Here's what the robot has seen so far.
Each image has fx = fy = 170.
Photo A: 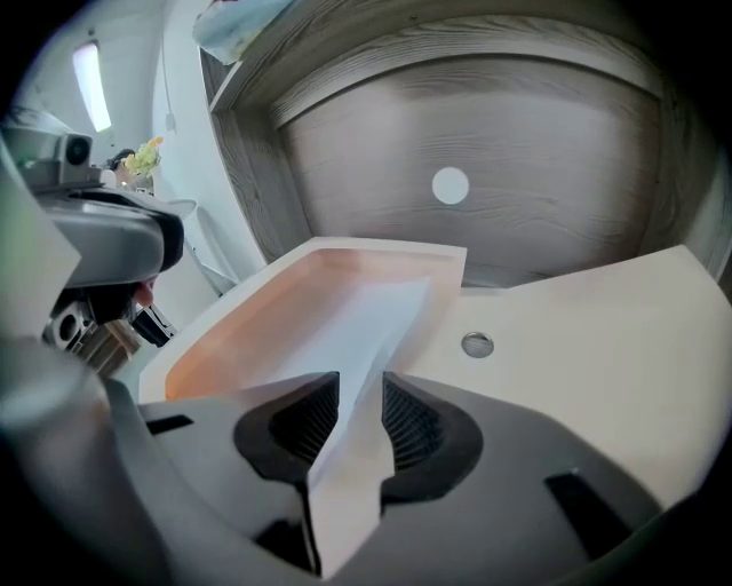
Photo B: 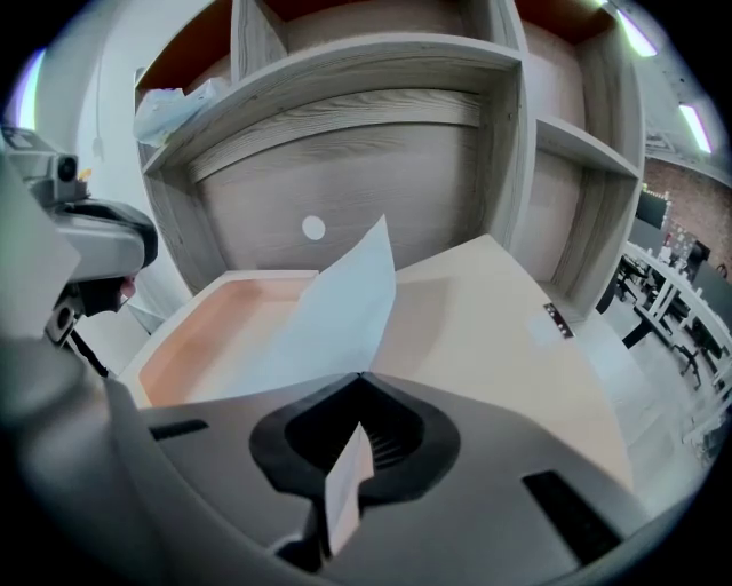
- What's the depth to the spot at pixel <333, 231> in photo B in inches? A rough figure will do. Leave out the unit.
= 13
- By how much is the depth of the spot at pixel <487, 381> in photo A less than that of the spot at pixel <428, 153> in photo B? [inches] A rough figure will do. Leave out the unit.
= 5
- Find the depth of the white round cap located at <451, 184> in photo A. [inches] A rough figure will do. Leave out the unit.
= 8
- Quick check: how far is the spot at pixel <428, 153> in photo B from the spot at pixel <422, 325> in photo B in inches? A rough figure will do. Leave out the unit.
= 10
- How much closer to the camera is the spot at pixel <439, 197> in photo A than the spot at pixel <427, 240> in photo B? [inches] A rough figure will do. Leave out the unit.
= 4
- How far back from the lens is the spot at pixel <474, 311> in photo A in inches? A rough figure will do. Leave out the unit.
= 7
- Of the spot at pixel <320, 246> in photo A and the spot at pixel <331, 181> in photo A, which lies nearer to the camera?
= spot at pixel <320, 246> in photo A
